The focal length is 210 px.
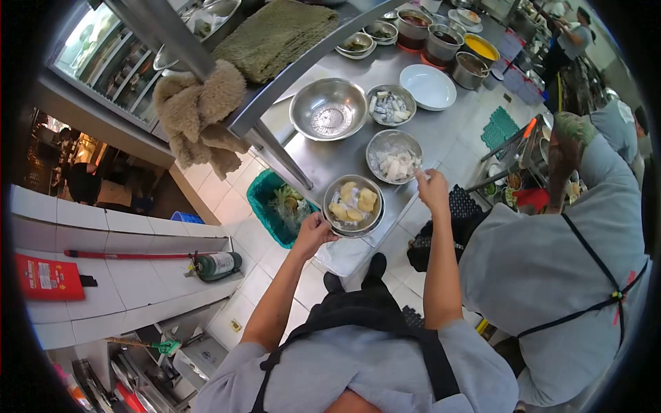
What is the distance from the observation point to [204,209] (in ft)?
4.803

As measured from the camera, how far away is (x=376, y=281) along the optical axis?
1.270m

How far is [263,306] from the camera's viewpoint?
16.82 inches

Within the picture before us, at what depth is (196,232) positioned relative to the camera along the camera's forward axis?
117.1 cm

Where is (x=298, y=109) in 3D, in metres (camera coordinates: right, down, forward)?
(-0.121, -0.311, 0.623)

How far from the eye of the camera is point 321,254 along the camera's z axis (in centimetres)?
108.9

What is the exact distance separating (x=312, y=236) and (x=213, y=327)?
5.005 feet

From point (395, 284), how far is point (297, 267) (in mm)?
1035

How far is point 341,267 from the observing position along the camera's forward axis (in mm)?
1039

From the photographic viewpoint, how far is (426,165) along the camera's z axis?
141.2 cm

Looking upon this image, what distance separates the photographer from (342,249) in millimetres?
1082

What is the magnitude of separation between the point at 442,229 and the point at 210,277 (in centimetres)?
125.8

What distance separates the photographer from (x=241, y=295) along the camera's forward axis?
54.52 inches

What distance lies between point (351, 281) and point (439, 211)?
1.037 metres

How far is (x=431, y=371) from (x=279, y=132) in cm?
76.2

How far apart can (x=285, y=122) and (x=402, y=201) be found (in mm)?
487

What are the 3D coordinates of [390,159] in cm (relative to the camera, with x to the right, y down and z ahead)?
(16.3, -13.8, 60.7)

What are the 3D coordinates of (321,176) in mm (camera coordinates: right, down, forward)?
(-46, -93, 667)

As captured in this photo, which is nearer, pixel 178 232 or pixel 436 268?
pixel 436 268
